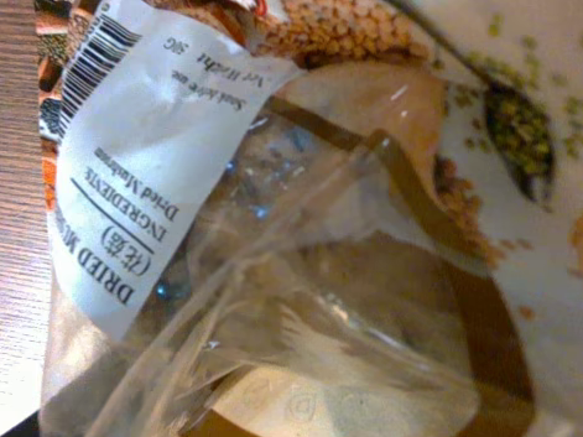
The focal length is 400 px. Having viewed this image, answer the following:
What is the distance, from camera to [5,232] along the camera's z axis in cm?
11.8

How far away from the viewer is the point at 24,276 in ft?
0.41

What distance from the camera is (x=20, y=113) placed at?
0.10 meters

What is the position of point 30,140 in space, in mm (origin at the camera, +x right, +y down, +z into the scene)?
(-67, -20, 102)

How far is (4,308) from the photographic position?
0.440 feet

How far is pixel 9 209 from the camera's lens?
11.4cm

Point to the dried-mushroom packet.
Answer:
(264, 280)

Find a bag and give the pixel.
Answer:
(302, 268)

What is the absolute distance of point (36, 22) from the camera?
0.09 m

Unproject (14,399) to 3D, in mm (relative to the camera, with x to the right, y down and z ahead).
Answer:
(-111, 72, 158)

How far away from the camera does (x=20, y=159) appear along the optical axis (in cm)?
10.5

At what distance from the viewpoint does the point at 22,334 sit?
0.454ft

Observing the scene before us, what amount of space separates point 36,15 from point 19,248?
2.68 inches
